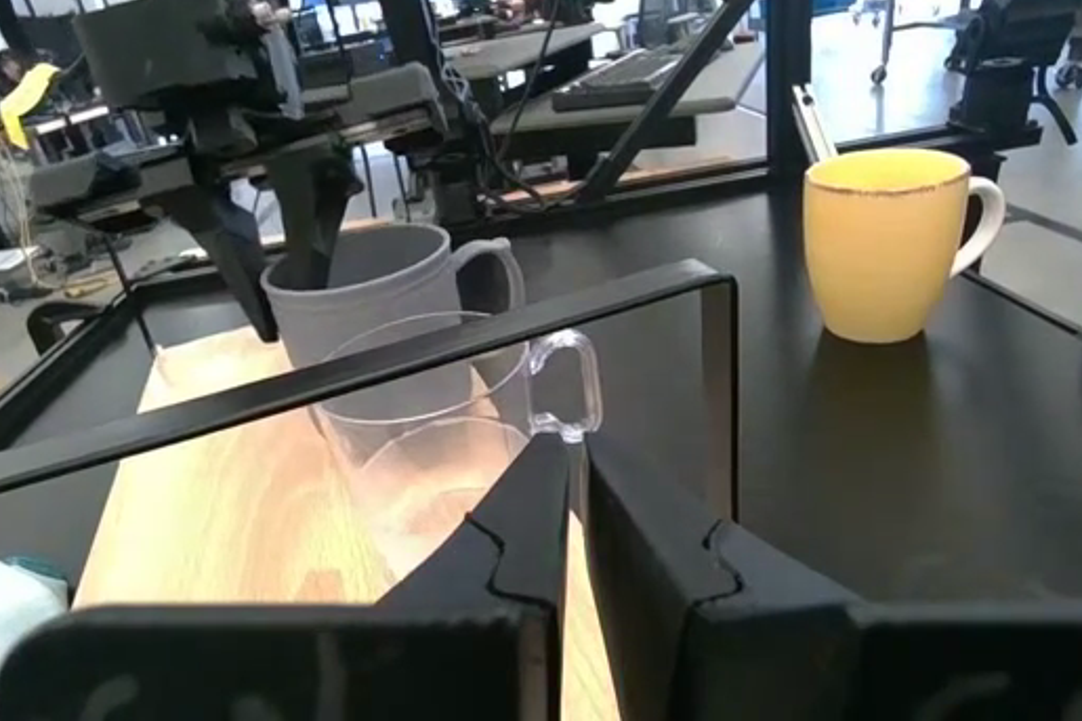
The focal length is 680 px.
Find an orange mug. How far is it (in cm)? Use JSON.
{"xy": [887, 196], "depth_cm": 37.3}
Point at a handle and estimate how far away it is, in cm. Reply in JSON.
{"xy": [984, 188], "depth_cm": 41.0}
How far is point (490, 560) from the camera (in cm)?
6.6
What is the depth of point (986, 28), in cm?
72.3
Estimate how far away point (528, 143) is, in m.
1.019
